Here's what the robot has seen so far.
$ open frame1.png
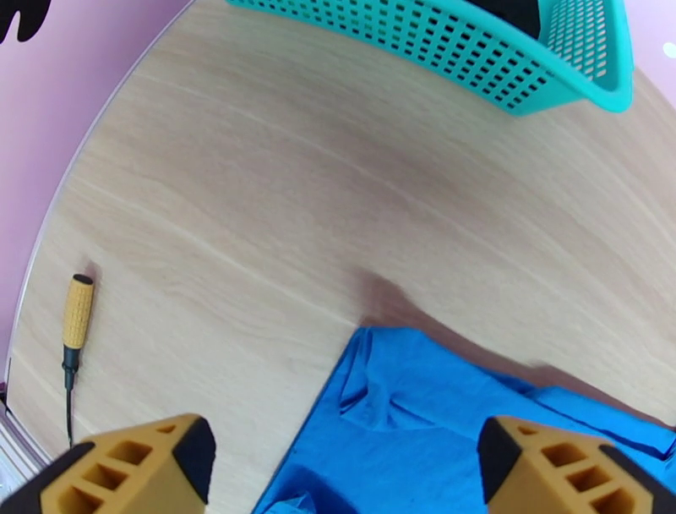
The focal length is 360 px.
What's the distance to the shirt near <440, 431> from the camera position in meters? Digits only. 0.217
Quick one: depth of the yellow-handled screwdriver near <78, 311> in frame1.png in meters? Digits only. 0.200
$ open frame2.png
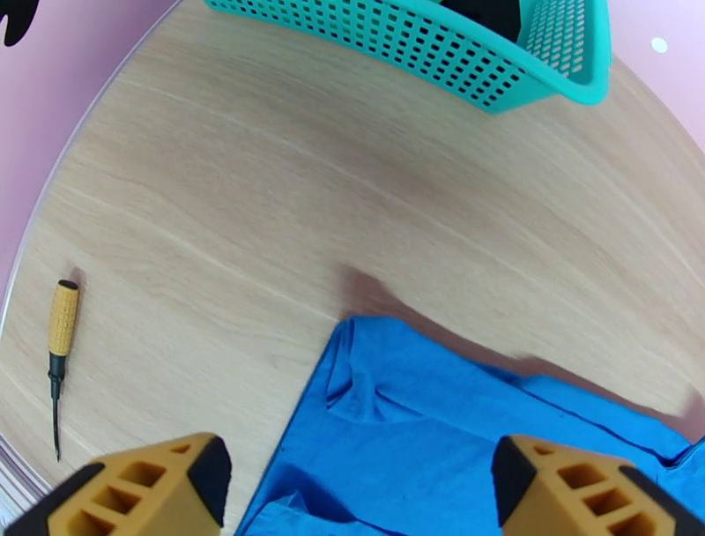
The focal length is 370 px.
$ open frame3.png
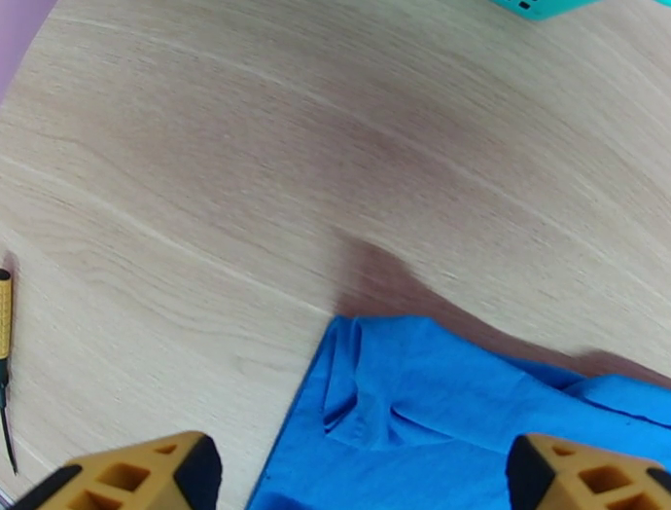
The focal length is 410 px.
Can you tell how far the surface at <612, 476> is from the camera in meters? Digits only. 0.061
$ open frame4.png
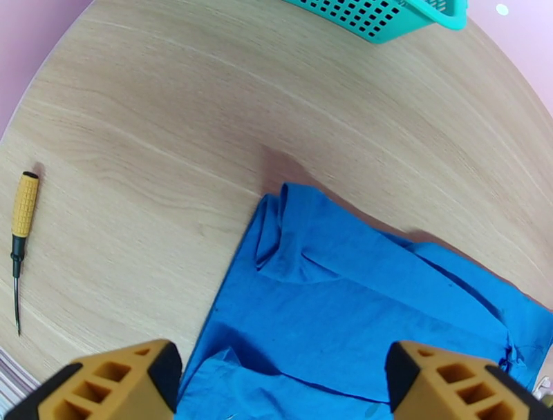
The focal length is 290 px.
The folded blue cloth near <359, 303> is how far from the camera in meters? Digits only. 0.233
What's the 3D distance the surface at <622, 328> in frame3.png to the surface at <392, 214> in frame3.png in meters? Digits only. 0.152
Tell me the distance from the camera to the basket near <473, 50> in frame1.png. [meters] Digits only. 0.180
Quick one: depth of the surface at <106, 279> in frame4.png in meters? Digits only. 0.195
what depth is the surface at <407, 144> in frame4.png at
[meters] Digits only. 0.251
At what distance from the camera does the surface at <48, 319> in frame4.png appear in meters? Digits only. 0.179
